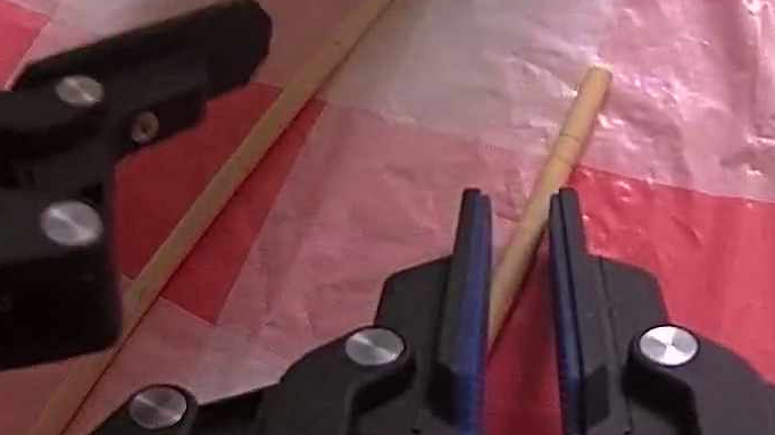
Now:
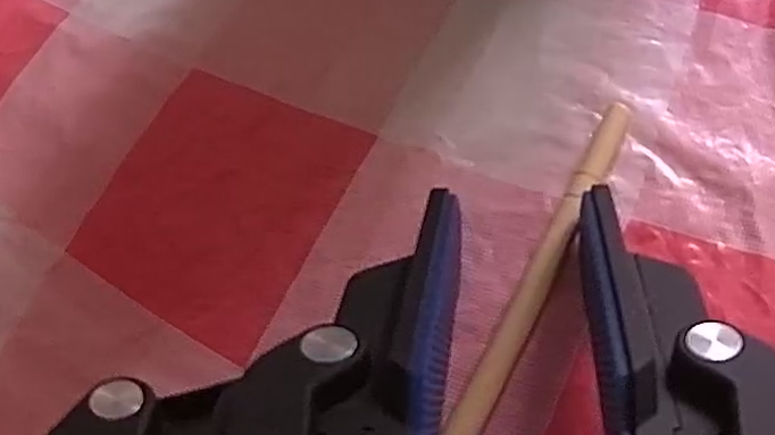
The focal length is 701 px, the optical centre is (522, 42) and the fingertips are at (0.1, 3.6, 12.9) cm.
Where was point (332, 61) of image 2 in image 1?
[286, 36]
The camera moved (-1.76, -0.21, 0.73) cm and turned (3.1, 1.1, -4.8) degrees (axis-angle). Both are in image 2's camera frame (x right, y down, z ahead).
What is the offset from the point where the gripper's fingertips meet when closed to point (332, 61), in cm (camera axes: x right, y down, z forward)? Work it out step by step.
Match in image 1: (286, 36)
Lens distortion: too large to triangulate
Depth ≈ 15.8 cm
Right of the camera = (x - centre x) · depth / focal length = (332 - 522) · 15.8 / 701 = -4.3 cm
Down from the camera = (y - centre y) · depth / focal length = (61 - 42) · 15.8 / 701 = 0.4 cm
Offset = (right, down, depth) - fingertips = (-4.3, 0.4, 15.8) - (0.1, 3.6, 12.9) = (-4.4, -3.2, 2.9) cm
If I closed now, would that point be between the fingertips? no
